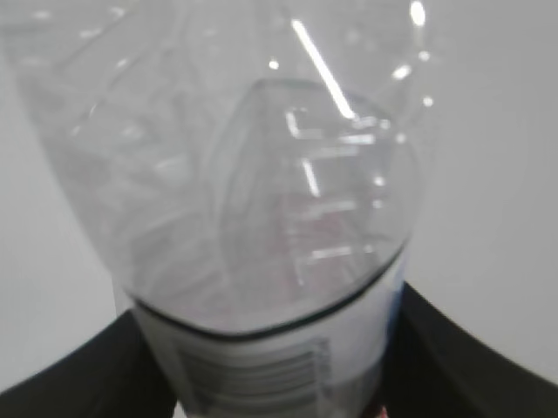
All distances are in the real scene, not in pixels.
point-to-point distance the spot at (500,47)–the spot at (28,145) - 38.2cm.
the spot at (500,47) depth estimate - 34.1cm.
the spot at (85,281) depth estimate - 34.4cm.
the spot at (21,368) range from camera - 31.1cm.
